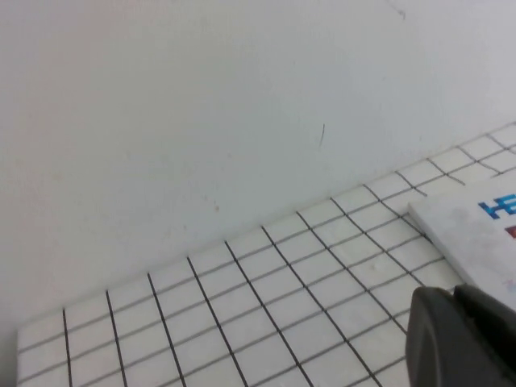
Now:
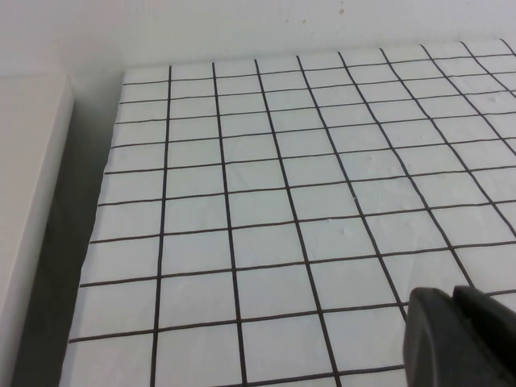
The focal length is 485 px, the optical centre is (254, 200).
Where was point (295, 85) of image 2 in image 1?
[192, 299]
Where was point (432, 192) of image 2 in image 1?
out of view
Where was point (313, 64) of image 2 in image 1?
[204, 265]
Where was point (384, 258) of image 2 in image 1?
out of view
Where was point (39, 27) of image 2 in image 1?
out of view
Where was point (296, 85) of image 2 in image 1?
[193, 300]
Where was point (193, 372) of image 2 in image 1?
out of view
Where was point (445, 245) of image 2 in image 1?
out of view
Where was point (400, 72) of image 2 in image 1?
[285, 254]
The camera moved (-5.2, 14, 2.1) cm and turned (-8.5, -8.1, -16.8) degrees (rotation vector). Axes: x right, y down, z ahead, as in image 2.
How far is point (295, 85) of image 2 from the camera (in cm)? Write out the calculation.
Same point in image 1: (192, 299)
Lens distortion: small
Corrected for the turn = (192, 299) rotated by (8.5, 8.1, 16.8) degrees = (246, 214)
Parallax in y = 214 - 85 = 129 px
Pixels from centre = 214 - 200 = 14 px
Depth = (focal length * move down - pixels from centre * move ahead) / parallax = (485 * 14 - 14 * 2.1) / 129 = (6790 - 29.4) / 129 = 6760.6 / 129 = 52.4 cm
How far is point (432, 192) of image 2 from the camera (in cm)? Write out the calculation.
Same point in image 1: out of view, so can't triangulate
Depth ≈ 38.5 cm
